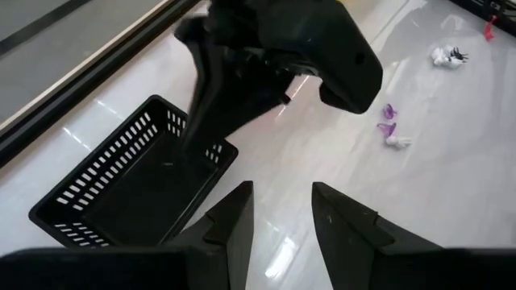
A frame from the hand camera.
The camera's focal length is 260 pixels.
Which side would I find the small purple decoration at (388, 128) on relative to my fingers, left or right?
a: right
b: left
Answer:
a
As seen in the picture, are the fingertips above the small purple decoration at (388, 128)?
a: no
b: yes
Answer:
a
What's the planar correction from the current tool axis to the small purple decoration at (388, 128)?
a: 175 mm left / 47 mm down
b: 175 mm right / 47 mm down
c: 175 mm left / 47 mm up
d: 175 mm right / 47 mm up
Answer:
b
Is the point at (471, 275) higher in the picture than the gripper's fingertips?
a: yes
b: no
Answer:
b
